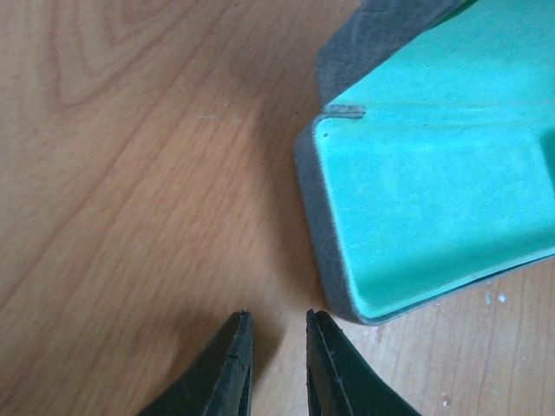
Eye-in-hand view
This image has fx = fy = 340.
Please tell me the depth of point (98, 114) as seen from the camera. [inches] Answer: 3.7
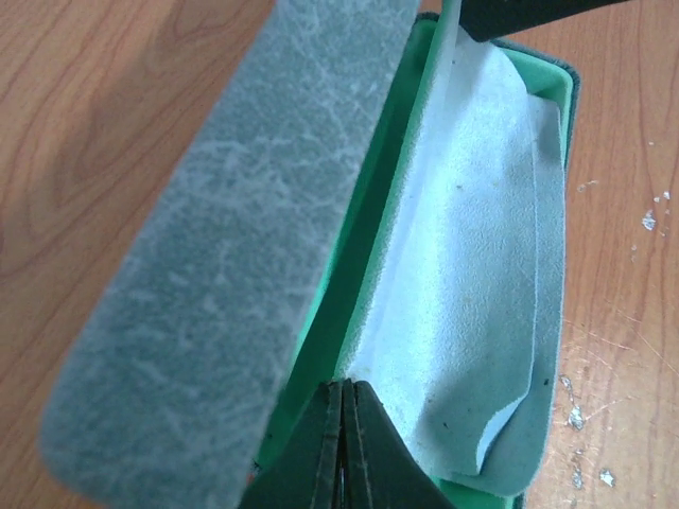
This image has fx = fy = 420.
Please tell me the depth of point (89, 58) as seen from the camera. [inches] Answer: 5.6
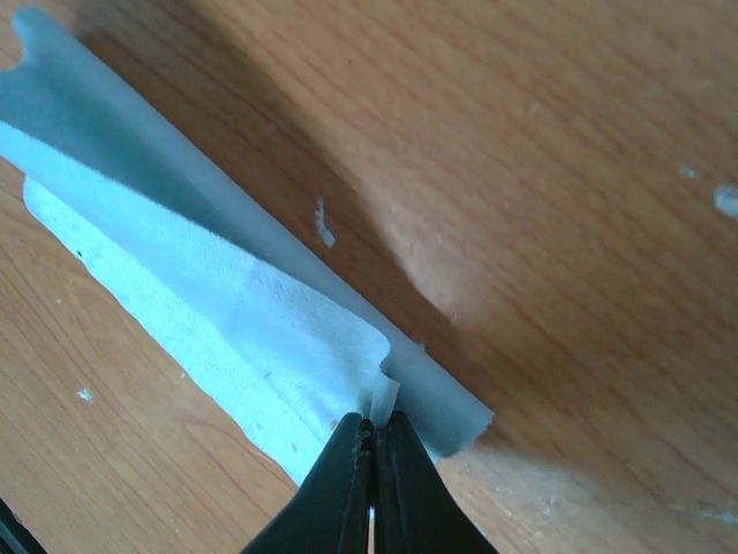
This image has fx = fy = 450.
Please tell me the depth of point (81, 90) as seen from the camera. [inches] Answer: 4.1
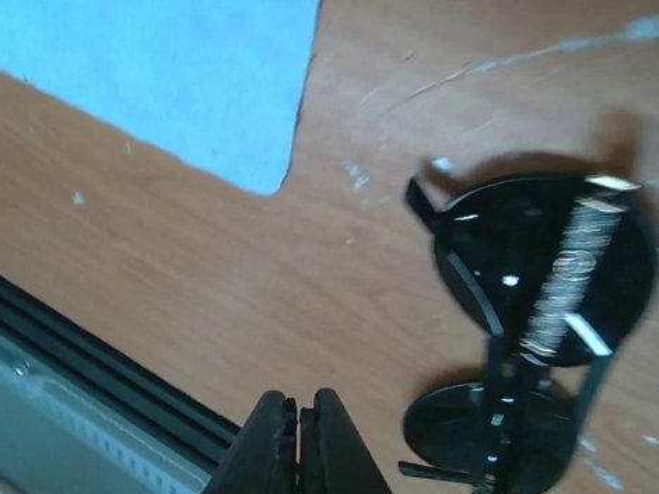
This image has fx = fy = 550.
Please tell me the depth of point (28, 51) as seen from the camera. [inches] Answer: 7.4
